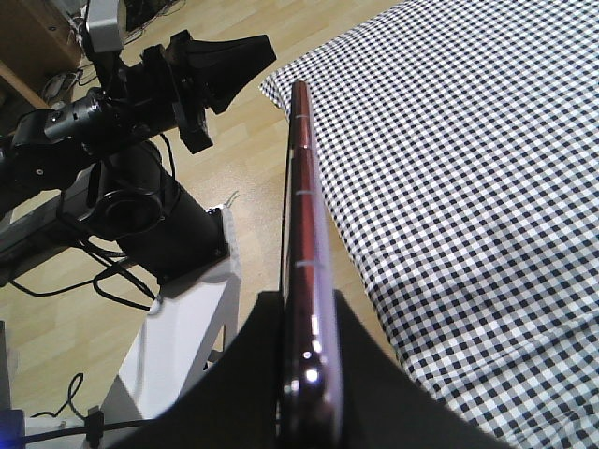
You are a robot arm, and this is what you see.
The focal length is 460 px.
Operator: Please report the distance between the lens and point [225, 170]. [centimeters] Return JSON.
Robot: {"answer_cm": 190.6}
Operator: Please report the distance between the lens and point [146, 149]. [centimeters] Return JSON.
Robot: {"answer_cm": 43.8}
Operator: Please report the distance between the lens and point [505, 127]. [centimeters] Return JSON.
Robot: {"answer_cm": 82.7}
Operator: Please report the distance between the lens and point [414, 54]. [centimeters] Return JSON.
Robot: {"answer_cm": 105.4}
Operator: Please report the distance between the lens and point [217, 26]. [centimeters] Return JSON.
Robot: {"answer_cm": 267.2}
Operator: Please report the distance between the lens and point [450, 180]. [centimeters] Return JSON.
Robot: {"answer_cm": 80.4}
